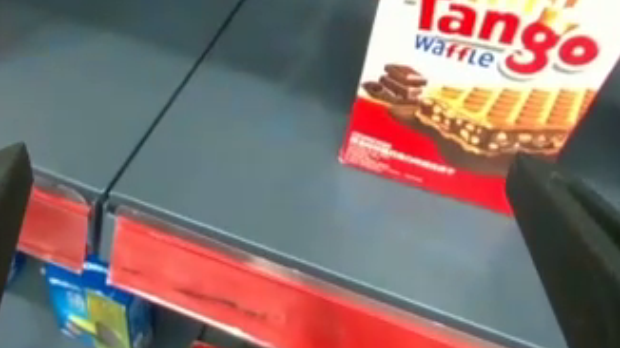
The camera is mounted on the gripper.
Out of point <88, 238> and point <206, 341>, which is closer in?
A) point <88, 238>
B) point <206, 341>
A
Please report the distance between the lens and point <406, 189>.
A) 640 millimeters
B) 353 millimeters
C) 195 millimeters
B
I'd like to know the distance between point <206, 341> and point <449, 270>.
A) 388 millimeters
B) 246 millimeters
A
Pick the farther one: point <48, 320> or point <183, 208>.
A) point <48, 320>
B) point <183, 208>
A
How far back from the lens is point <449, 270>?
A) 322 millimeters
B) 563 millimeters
A
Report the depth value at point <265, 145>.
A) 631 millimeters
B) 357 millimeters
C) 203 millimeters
B
